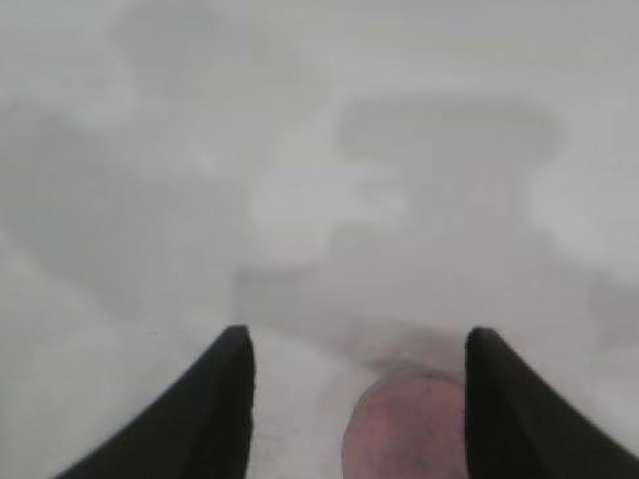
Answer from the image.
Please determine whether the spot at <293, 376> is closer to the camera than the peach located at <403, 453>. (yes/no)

No.

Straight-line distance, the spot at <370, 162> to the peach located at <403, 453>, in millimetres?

About 104 mm apart.

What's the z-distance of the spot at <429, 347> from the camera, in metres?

About 0.26 m.

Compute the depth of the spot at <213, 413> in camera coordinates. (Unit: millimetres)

About 95 mm.

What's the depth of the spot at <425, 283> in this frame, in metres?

Its depth is about 0.25 m.

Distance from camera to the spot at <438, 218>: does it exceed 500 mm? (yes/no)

No.

